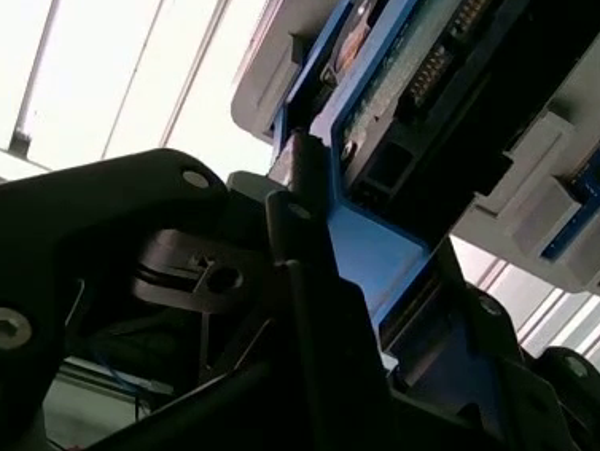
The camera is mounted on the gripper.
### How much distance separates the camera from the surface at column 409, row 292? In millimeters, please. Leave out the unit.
133

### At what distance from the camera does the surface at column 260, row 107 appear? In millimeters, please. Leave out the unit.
272

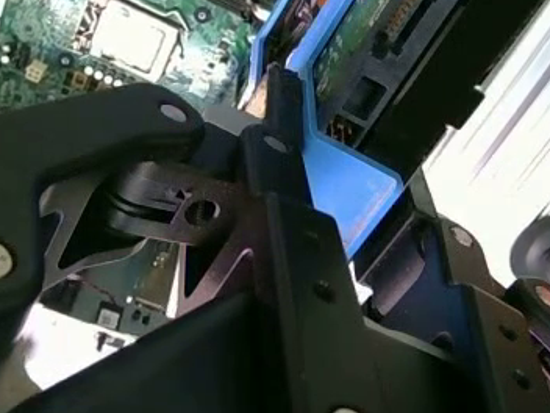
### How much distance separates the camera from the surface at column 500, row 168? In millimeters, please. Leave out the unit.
512

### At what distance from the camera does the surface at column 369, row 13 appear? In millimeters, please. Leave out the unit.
133

